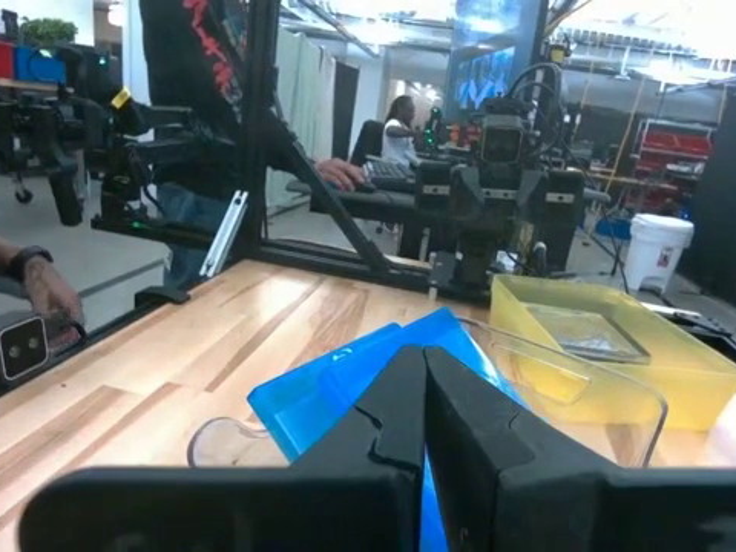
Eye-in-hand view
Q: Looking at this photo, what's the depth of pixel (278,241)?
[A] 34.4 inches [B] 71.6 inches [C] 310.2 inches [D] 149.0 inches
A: [A] 34.4 inches
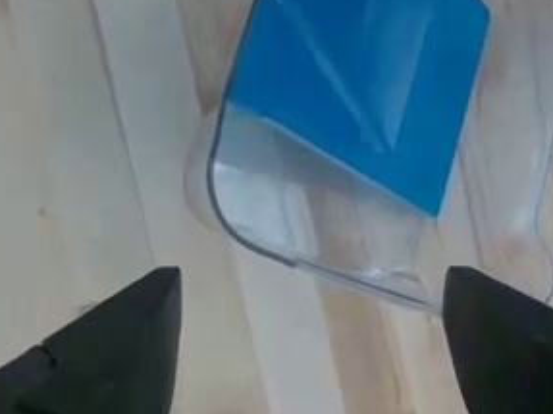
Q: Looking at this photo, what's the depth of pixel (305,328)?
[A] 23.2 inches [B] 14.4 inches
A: [B] 14.4 inches
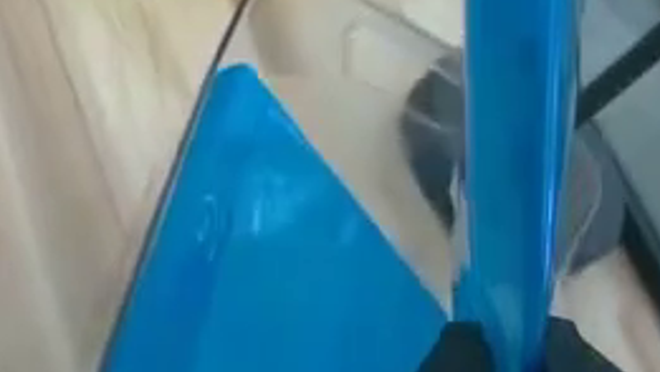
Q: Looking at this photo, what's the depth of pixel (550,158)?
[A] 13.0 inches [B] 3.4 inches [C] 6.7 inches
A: [B] 3.4 inches
